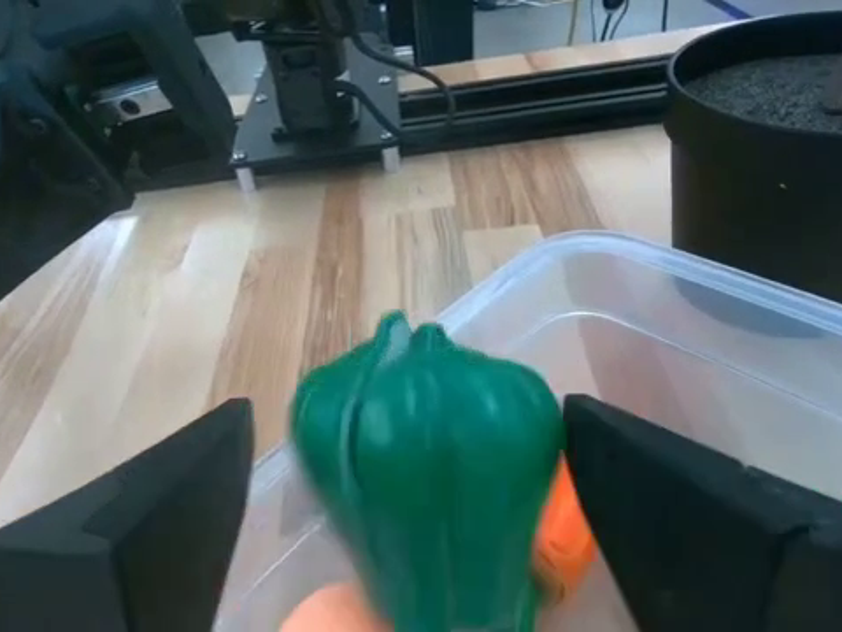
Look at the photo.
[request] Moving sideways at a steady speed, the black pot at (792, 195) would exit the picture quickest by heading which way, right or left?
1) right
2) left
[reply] 1
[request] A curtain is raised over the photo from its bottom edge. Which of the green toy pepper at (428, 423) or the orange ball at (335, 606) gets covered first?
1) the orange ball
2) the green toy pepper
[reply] 1
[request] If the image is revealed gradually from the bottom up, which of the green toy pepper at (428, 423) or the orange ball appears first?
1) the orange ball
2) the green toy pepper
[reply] 1
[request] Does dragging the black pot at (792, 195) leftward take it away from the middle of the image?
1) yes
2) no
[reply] 2
